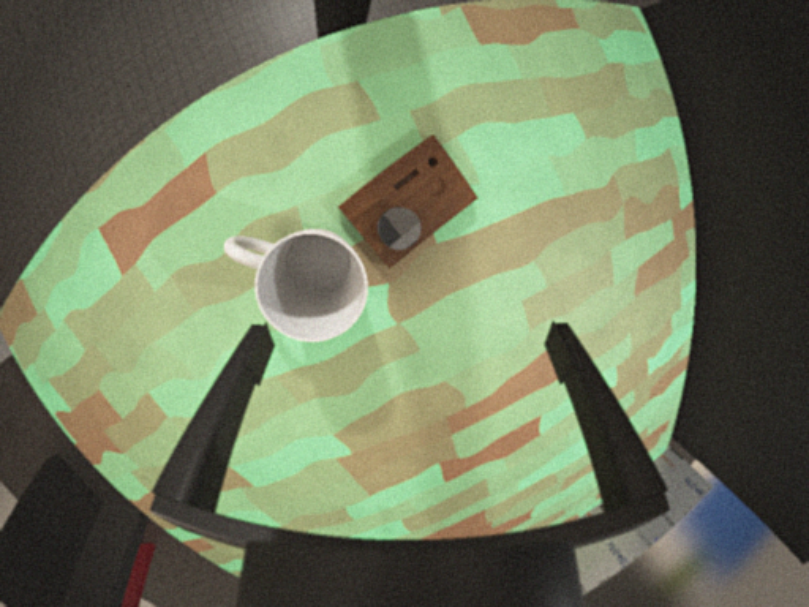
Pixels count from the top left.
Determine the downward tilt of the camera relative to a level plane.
~67°
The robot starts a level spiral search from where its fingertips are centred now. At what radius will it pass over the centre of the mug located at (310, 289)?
~4.5 centimetres
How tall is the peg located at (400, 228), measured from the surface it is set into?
~1.1 centimetres
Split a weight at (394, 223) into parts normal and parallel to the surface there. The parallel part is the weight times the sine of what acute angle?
~0°
